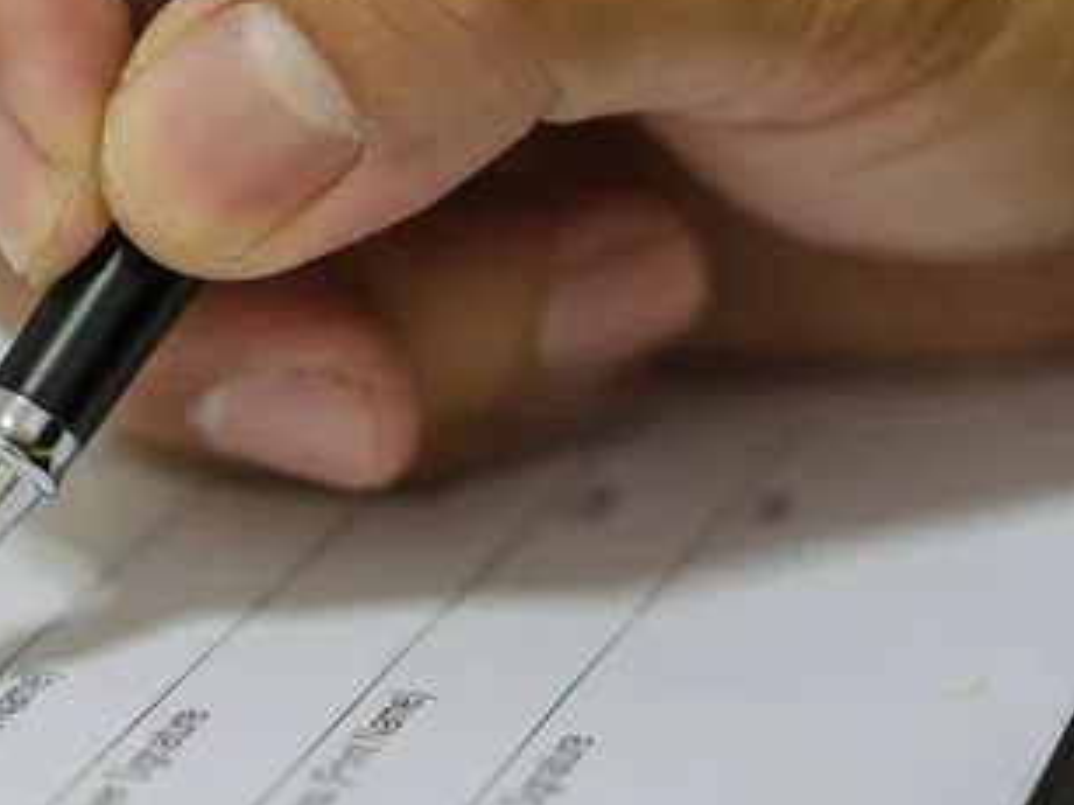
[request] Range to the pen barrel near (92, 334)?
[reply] 302 mm
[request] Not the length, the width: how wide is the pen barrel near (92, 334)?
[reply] 10 mm
